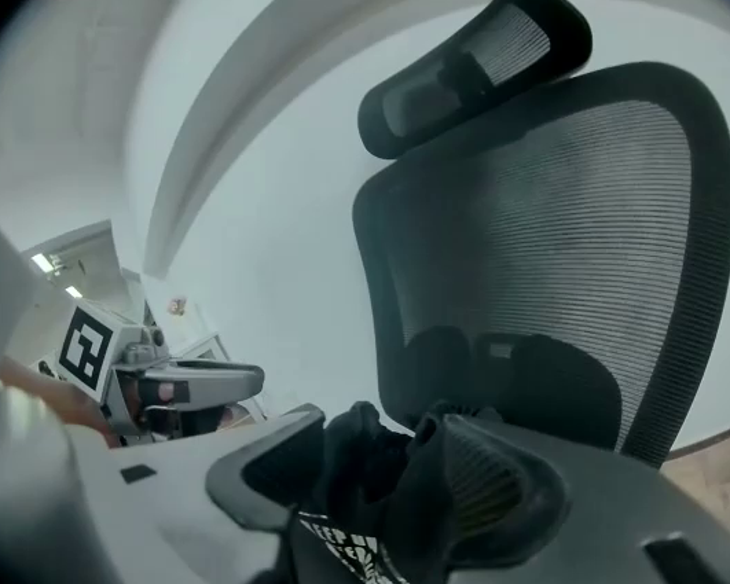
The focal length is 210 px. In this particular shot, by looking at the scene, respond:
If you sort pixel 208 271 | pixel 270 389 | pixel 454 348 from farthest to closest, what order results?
pixel 270 389
pixel 208 271
pixel 454 348

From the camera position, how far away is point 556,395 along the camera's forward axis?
0.15 m

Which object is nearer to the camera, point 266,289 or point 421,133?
point 421,133

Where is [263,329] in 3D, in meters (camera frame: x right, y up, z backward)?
(-0.400, -0.140, -0.773)

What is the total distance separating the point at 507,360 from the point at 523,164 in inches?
8.60

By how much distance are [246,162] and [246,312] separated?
1.796ft

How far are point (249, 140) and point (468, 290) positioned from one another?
27.71 inches

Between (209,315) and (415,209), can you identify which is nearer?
(415,209)

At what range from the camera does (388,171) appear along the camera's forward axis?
1.077 feet

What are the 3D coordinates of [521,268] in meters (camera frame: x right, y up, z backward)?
(0.161, 0.027, -0.180)

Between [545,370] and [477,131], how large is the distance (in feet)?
0.96

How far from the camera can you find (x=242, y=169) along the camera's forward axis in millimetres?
557

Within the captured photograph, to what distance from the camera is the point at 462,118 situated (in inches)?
8.80

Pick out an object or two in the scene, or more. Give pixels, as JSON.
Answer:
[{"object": "black bag", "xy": [359, 550]}]

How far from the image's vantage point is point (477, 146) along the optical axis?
0.670ft

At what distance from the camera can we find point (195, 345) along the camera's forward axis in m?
0.98

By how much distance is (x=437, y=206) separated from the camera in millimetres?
260

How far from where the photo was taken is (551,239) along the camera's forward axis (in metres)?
0.15
